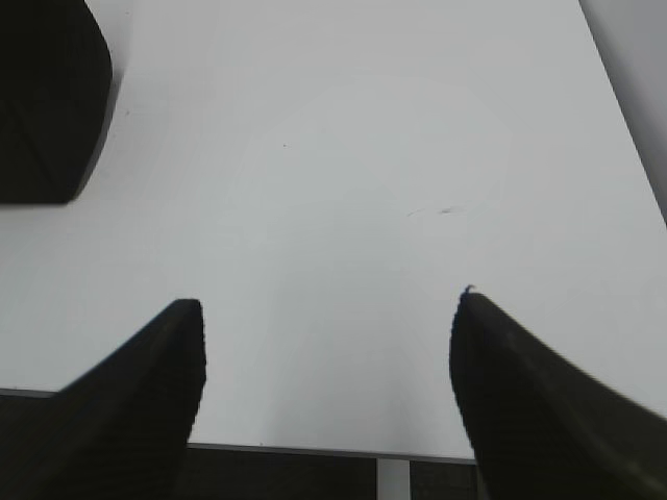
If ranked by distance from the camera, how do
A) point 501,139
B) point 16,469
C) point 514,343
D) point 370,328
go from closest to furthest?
point 16,469 < point 514,343 < point 370,328 < point 501,139

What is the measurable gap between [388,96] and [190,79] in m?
0.179

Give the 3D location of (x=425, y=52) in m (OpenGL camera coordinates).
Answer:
(0.087, 0.173, -0.498)

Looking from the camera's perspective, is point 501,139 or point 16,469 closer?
point 16,469

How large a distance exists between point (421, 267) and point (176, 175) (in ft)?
0.666

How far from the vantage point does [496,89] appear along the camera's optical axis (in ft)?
1.561

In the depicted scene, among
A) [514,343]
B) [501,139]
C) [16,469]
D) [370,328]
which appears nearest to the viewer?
[16,469]

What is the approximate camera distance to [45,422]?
72 mm

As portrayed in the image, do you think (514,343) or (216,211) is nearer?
(514,343)

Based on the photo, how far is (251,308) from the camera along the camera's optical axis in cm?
34.8

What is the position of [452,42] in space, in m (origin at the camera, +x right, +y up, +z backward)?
(0.116, 0.187, -0.509)

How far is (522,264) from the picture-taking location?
37.7 centimetres

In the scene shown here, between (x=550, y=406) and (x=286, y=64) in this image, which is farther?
(x=286, y=64)

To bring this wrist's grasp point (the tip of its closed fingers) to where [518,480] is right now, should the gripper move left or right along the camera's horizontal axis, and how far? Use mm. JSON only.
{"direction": "right", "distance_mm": 32}

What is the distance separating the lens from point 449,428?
1.025 feet

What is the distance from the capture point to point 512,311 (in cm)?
35.6

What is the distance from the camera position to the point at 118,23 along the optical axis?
497mm

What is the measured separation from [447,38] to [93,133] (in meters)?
0.340

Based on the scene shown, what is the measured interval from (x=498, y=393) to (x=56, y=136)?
352mm

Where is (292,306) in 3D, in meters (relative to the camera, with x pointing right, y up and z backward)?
(-0.030, -0.052, -0.350)

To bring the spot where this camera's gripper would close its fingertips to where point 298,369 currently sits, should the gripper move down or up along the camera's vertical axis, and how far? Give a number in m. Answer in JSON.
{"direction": "down", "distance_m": 0.063}

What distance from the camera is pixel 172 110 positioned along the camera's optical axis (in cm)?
44.0

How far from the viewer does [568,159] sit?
0.433 meters

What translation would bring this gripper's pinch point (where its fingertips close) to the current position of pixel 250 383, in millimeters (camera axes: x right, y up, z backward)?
(-52, -70, -200)

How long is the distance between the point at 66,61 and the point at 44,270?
145mm

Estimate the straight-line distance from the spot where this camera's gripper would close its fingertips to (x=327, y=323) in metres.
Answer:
0.227

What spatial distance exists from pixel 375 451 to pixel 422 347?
7.2 centimetres
